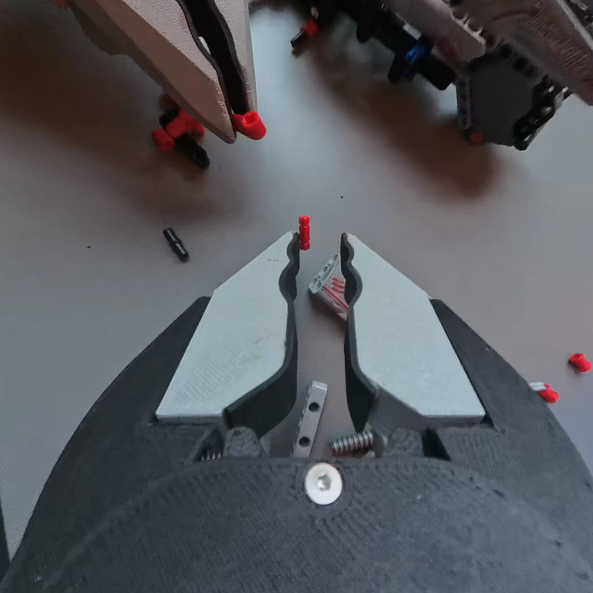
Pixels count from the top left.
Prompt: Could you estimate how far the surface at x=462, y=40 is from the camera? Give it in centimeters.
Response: Around 11.7 cm.

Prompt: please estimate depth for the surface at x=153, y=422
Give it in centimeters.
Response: 6.8 cm, roughly.

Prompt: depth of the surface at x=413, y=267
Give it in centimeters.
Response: I'd estimate 17.1 cm.

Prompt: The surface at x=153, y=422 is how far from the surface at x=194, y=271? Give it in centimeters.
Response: It comes to 10.7 cm.

